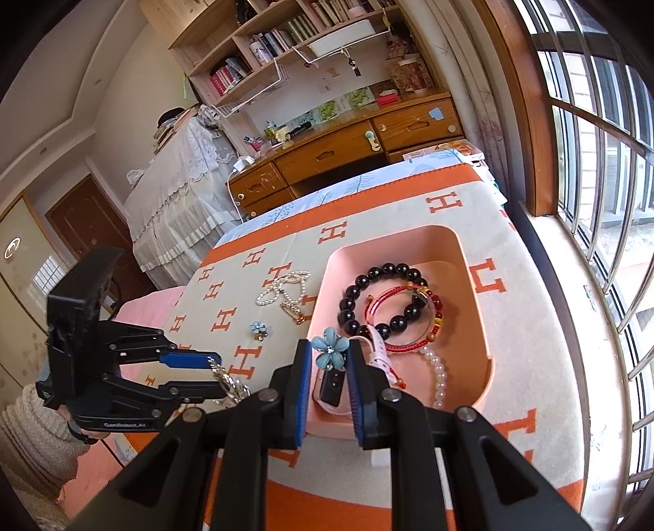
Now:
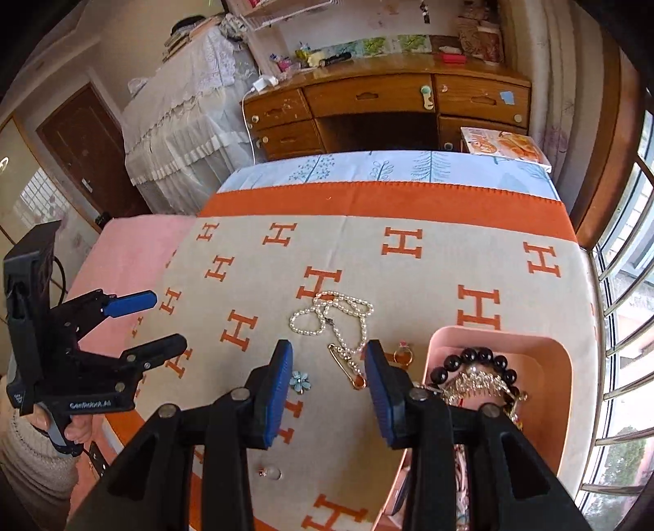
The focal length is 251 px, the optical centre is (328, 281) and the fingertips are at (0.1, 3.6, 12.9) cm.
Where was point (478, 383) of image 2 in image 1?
[386, 289]
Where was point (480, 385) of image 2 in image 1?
[388, 290]
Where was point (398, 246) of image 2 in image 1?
[330, 235]
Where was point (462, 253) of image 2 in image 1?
[375, 222]
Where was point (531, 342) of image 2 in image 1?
[420, 235]
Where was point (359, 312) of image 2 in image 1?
[300, 278]
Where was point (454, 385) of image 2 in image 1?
[365, 294]
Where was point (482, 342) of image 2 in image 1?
[379, 254]
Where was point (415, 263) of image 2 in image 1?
[340, 240]
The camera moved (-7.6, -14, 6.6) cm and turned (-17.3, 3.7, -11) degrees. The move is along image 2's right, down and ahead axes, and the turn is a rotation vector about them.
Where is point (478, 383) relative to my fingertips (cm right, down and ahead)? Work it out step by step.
Same point in image 1: (386, 289)
Lens distortion: too large to triangulate
Depth ≈ 16.7 cm
Right of the camera ≈ 12.4 cm
Down from the camera ≈ 8.5 cm
From the fingertips = (right, down, depth) - fingertips = (12.4, 8.5, 16.7) - (0.1, 3.6, 12.9) = (12.3, 4.9, 3.8) cm
Between the fingers? no
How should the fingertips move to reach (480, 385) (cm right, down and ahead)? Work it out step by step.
Same point in image 1: (388, 290)
Lens distortion: too large to triangulate
Depth ≈ 16.5 cm
Right of the camera ≈ 12.5 cm
Down from the camera ≈ 8.6 cm
From the fingertips = (right, down, depth) - fingertips = (12.5, 8.6, 16.5) - (0.1, 3.6, 12.9) = (12.4, 5.0, 3.6) cm
Between the fingers? no
